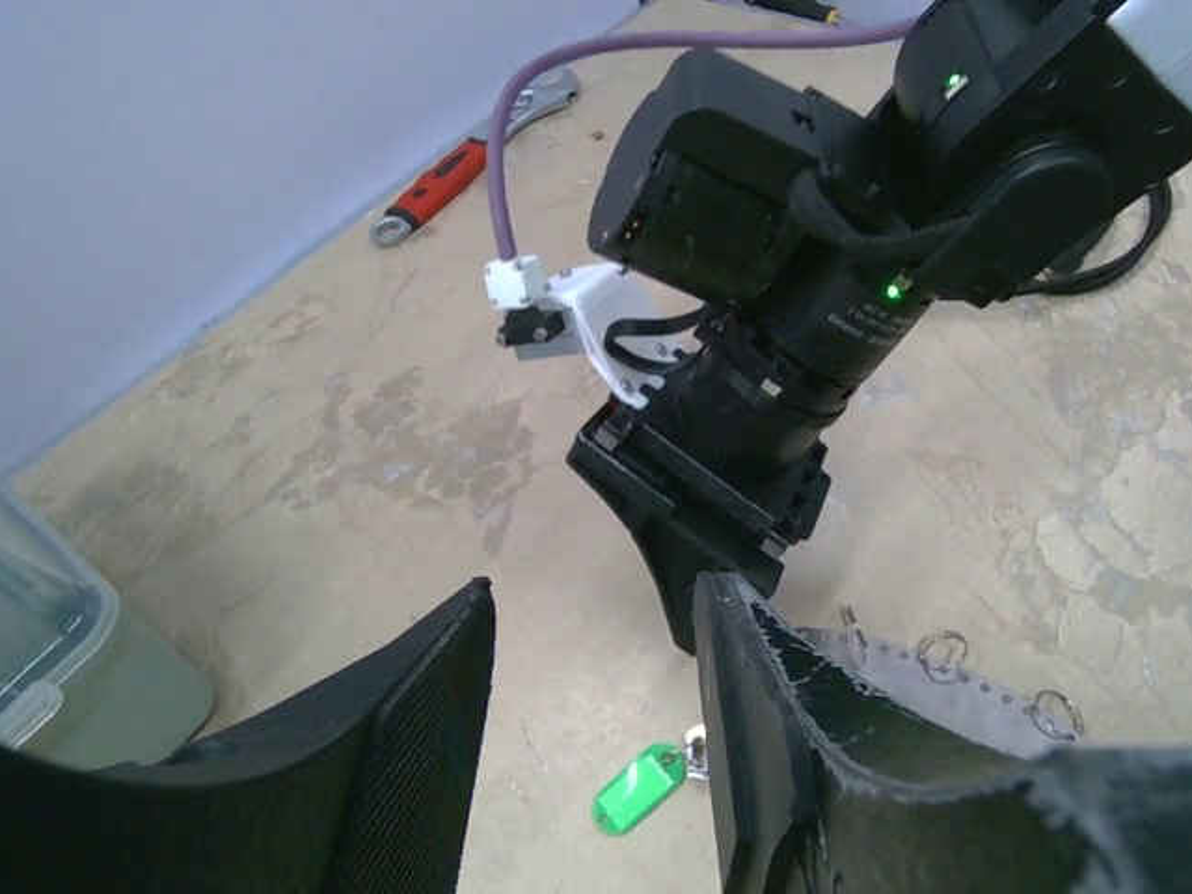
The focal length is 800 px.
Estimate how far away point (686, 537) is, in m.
0.323
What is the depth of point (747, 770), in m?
0.102
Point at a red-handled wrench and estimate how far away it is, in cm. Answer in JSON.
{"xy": [459, 166], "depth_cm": 67.0}
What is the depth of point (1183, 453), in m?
0.425
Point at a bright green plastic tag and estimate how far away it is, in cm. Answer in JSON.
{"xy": [645, 783], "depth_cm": 36.6}
